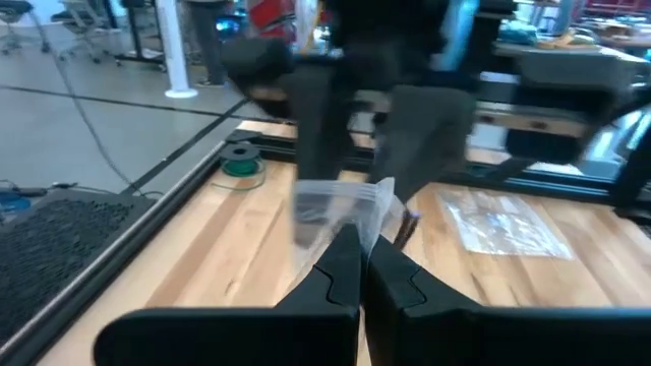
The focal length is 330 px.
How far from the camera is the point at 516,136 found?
6.11 inches

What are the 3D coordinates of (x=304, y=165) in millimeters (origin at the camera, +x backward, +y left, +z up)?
(-150, 11, 9)

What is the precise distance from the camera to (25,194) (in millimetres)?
1664

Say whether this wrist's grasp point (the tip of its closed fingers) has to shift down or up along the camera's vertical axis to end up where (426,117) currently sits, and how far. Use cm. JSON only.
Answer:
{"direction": "up", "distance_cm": 4.7}

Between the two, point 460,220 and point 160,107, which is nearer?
point 460,220

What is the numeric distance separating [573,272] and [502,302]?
0.132 meters

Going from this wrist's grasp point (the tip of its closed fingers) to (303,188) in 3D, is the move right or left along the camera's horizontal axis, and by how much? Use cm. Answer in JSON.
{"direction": "left", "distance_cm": 2.0}

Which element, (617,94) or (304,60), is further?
(304,60)

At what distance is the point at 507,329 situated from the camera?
0.035 metres

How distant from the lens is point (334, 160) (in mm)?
163

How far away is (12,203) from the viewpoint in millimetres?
1580

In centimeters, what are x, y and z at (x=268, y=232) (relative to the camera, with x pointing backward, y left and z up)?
(-46.3, 8.4, -6.5)

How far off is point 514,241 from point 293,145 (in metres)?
0.426

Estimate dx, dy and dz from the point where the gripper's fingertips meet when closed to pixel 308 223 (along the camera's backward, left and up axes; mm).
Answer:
(-23, 18, 4)

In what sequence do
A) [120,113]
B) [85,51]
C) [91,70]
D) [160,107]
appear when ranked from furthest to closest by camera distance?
[85,51]
[91,70]
[160,107]
[120,113]

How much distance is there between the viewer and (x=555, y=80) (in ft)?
0.375

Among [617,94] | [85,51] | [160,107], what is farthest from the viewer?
[85,51]

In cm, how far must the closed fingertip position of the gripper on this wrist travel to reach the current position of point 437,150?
6.6

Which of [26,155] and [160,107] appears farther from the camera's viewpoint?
[160,107]

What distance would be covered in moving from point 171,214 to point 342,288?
1.538ft

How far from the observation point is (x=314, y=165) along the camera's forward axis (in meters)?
0.149

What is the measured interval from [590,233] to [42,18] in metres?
6.035

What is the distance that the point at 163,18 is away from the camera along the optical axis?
294.6 centimetres

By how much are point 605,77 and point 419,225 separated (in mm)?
404

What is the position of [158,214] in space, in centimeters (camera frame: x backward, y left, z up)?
(-45.8, 23.7, -3.9)

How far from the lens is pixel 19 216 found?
0.677 m

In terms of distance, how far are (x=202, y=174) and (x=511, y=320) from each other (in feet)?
1.875
